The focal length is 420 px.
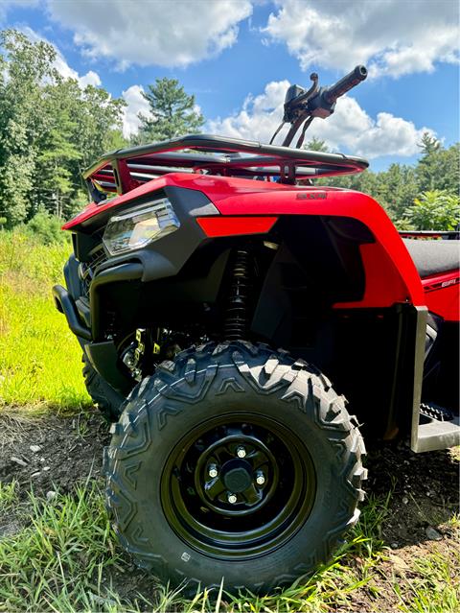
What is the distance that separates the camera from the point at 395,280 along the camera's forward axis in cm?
169

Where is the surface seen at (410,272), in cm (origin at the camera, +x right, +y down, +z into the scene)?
(69, -13, 163)

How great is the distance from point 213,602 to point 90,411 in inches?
70.6

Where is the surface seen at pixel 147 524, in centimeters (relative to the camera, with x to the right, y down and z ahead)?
(-28, 73, 142)

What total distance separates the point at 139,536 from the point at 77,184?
1878 inches

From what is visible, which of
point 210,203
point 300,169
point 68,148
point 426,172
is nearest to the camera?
point 210,203

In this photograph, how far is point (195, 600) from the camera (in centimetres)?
141

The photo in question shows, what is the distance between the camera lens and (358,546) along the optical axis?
5.96 ft

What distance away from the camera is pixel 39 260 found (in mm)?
8711

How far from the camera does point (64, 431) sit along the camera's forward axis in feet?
8.92

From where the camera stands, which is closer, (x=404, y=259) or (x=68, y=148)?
(x=404, y=259)

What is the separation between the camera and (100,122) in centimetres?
5178

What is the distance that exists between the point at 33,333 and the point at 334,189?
12.8 feet

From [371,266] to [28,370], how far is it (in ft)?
9.77

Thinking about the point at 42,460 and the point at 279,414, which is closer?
the point at 279,414

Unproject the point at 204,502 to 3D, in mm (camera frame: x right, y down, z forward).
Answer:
(-91, 701, 1522)

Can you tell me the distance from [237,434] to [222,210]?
769mm

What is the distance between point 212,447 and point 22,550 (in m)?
0.93

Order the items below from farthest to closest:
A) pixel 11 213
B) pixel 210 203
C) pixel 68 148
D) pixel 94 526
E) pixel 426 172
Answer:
pixel 426 172
pixel 68 148
pixel 11 213
pixel 94 526
pixel 210 203

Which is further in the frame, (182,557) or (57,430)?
(57,430)

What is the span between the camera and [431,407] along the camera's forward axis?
219 centimetres

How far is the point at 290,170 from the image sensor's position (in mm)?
1653

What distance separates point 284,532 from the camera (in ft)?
5.02
